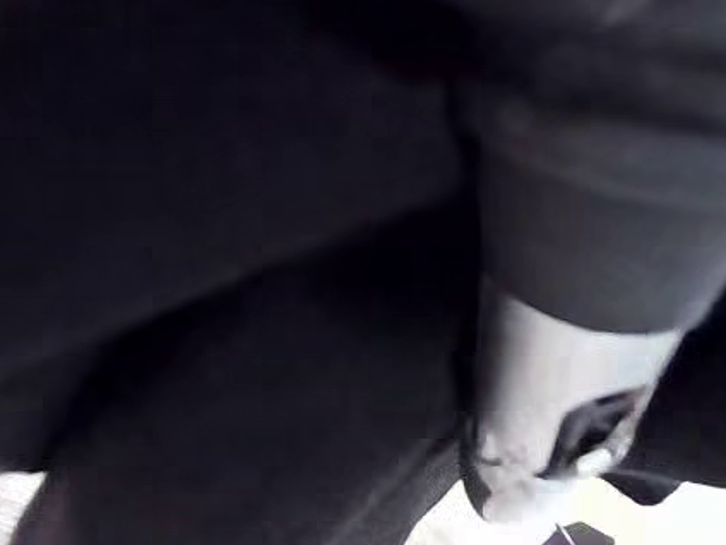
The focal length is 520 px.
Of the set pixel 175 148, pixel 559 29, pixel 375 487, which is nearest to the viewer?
pixel 559 29

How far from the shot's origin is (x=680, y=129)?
0.057 meters

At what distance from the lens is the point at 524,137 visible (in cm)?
6.1

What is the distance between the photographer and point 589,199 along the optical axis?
64 millimetres

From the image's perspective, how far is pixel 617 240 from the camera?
0.229ft

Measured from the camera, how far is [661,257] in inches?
2.74

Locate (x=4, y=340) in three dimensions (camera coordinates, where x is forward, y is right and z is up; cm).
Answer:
(7.5, -5.0, -0.9)

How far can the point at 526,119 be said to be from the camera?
6.0cm

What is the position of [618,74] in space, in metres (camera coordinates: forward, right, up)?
(0.057, 0.029, 0.023)

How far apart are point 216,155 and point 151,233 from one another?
15 mm

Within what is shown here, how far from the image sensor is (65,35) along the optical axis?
0.072m

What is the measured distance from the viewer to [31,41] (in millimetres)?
71

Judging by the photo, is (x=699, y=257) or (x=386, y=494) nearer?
(x=699, y=257)

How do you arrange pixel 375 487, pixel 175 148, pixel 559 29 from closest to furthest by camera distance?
1. pixel 559 29
2. pixel 175 148
3. pixel 375 487

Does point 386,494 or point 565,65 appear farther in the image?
point 386,494

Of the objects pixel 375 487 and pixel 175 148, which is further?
pixel 375 487

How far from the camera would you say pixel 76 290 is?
0.251ft

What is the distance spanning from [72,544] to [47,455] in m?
0.018

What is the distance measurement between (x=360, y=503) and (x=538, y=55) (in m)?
0.081

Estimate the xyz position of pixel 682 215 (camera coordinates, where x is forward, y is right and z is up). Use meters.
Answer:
(0.060, 0.038, 0.007)
